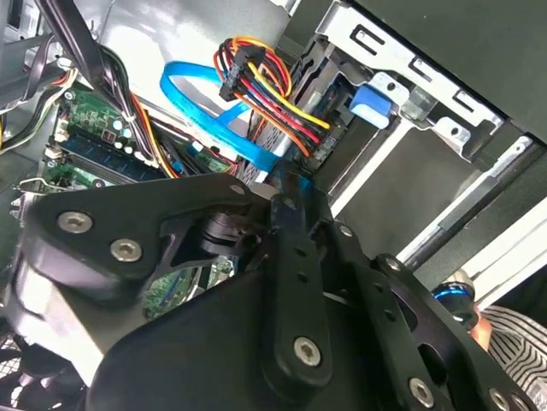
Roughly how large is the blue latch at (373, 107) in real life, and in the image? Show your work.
Actual span: about 1.7 cm
Endpoints: (355, 96), (389, 116)
Span in the image = sqrt((389 - 355)^2 + (116 - 96)^2) = 39 px
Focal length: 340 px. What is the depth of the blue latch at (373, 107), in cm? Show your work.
Distance from the camera = focal length * actual span / span in the image = 340 * 1.7 / 39 = 14.8 cm
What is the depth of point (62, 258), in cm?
6.4
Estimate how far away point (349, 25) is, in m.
0.112
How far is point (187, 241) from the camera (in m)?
0.102
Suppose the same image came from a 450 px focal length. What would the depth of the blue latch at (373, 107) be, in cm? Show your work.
Distance from the camera = focal length * actual span / span in the image = 450 * 1.7 / 39 = 19.6 cm
